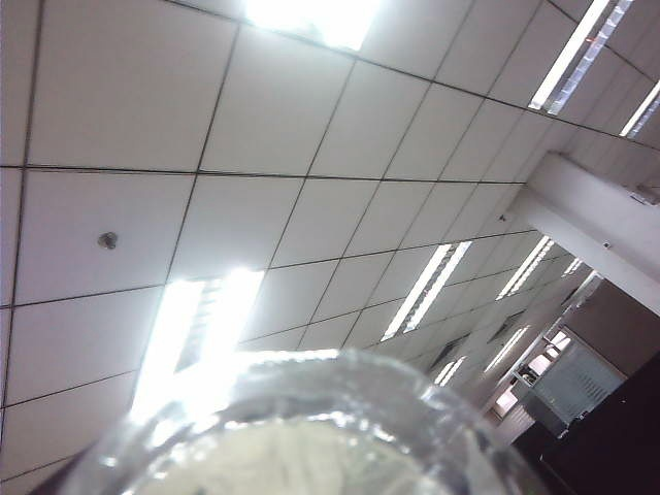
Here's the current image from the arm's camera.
Question: Is pixel (202,157) set back farther from the camera than pixel (421,270)?
Answer: No

Question: distance camera pixel (73,384)
Give it in metres. Leave out the unit.
Answer: 2.05

Question: Find which of pixel (38,479) and pixel (95,169) lies farther from the camera.
Answer: pixel (38,479)

Question: Has pixel (312,173) got more than 5 m of space between it and the camera?
Answer: No

Question: Between pixel (421,270) and pixel (312,173), how far is it? Give it in metres. Leave out the unit.
Answer: 1.62

Question: distance from camera to pixel (596,187)? Give it in metres. Leave out the unit.
Answer: 3.37

Question: How far is it from pixel (596,187) over to pixel (38,479)? Give it in metres. Leave out the unit.
Answer: 3.84

Question: Pixel (73,384) to pixel (202,157), how far? Give it in metres. Leave out the unit.
Answer: 1.18

